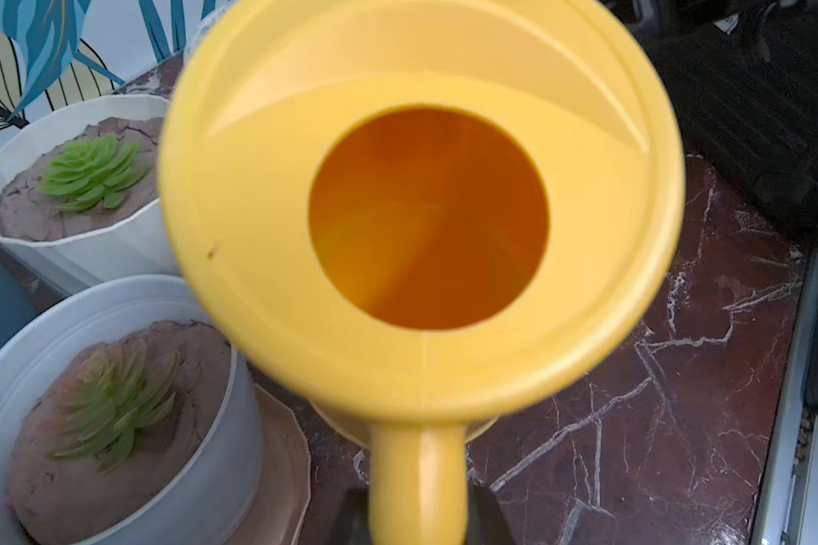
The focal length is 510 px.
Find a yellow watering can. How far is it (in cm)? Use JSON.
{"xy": [408, 126], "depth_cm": 9.8}
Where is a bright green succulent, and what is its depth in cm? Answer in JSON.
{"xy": [122, 399], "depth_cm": 24.9}
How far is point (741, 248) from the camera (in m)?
0.436
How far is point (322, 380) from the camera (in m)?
0.073
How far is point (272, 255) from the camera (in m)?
0.081
